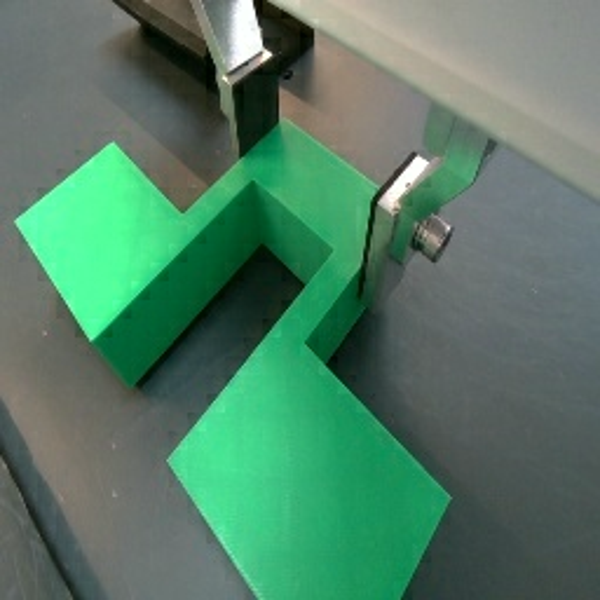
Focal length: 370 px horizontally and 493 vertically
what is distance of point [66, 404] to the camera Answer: 6 inches
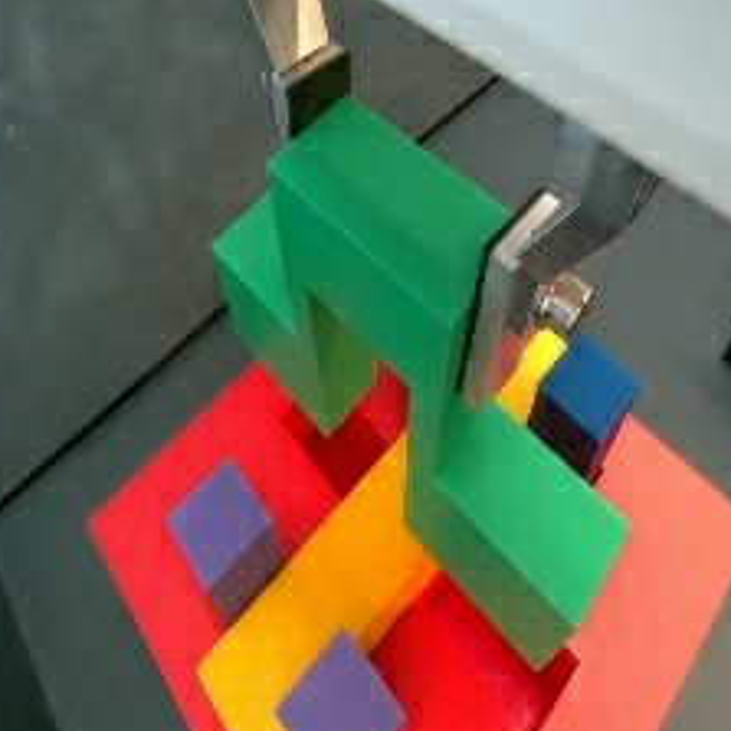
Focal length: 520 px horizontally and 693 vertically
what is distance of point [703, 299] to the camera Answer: 15 inches
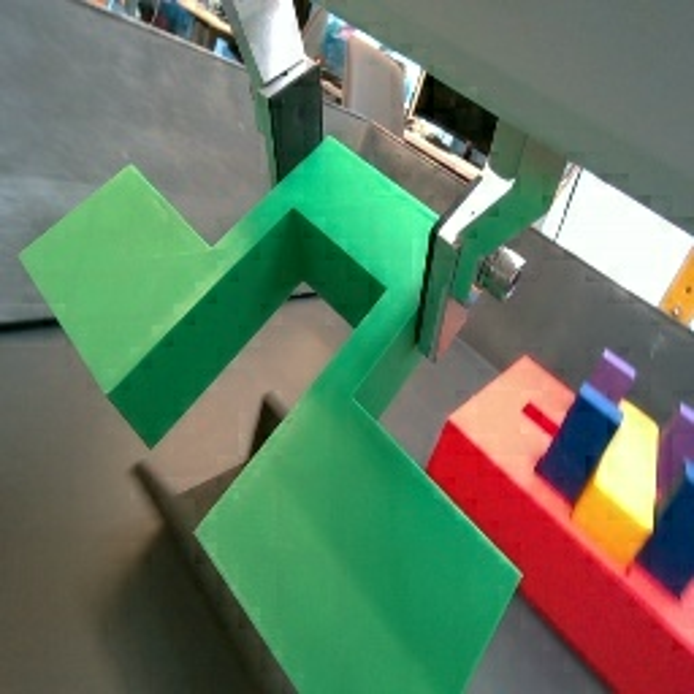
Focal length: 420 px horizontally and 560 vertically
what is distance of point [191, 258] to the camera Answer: 5 inches
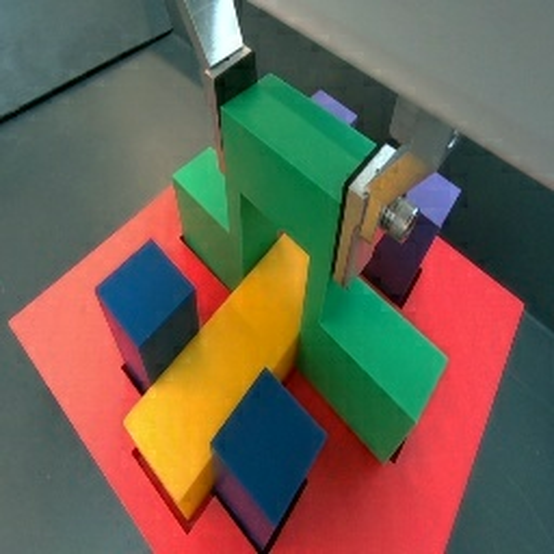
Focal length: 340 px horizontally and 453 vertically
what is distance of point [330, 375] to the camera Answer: 6 inches
